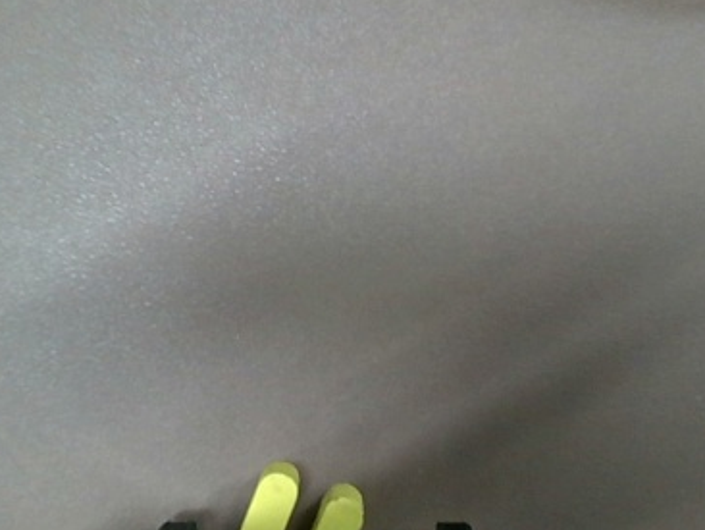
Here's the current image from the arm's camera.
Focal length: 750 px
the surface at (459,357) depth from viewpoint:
6.3 in.
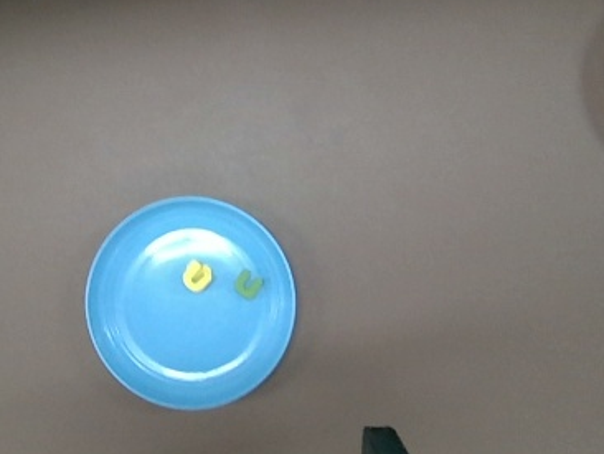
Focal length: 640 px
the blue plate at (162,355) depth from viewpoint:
23.8 in.
